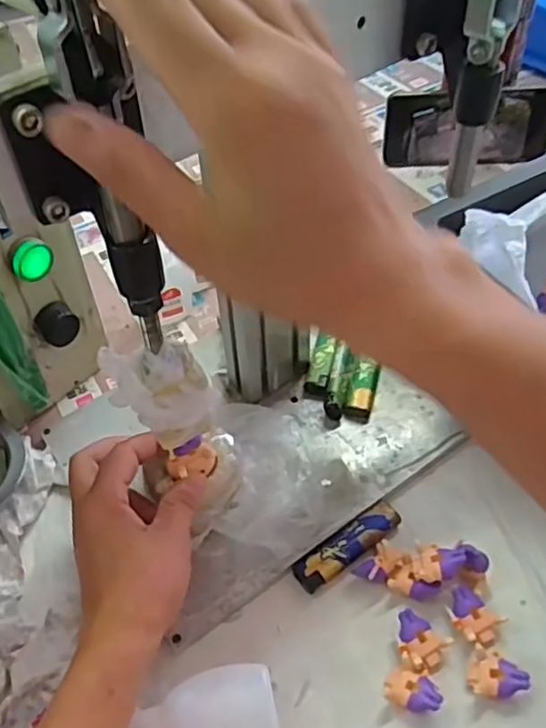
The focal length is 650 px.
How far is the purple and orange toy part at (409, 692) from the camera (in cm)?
36.9
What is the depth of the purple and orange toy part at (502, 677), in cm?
36.7
